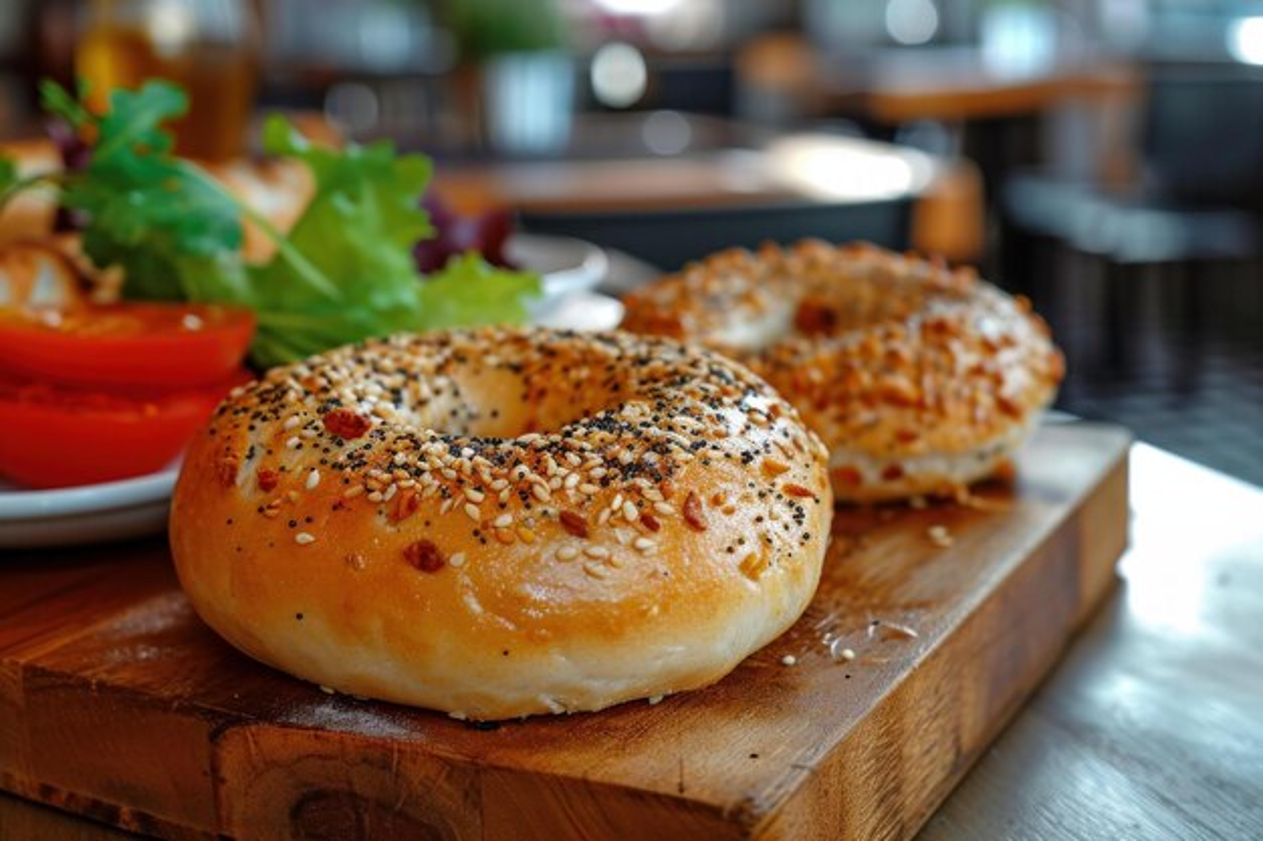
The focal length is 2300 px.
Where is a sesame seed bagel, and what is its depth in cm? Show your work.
Pixel: (503, 517)
Opposite edges: (170, 529), (830, 517)
Apparent span = √((830 − 170)² + (529 − 517)²) = 660 px
True span ≈ 11.0 cm
Distance = focal length × true span ÷ apparent span = 2300 × 11.0 ÷ 660 = 38.3 cm
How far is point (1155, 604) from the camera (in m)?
0.465
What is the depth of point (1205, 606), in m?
0.461
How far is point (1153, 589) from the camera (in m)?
0.471
